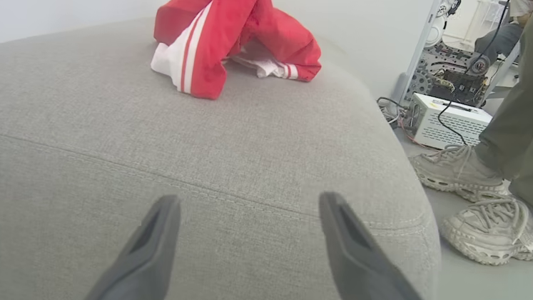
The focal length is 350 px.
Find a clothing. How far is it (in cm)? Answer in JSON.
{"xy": [218, 22], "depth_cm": 31.6}
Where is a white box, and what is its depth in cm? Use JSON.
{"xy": [466, 118], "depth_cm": 127.5}
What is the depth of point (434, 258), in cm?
26.9
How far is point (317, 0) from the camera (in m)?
1.463
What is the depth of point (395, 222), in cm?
25.9
